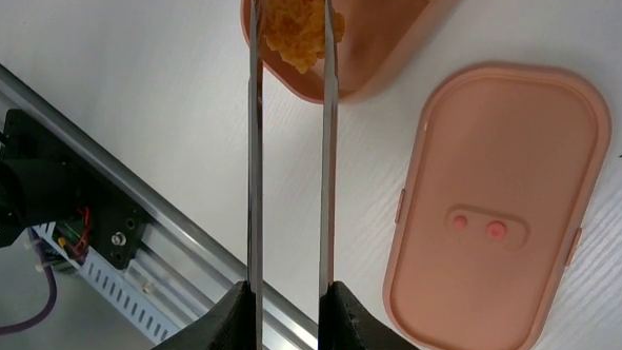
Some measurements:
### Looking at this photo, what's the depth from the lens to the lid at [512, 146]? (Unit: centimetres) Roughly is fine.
Its depth is about 24 cm.

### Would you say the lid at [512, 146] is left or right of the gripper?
Pretty sure it's right.

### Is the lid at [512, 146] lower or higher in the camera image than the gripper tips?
The lid at [512, 146] is higher in the camera image.

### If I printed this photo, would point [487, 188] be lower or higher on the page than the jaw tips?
In the photo, point [487, 188] appears higher than the jaw tips.

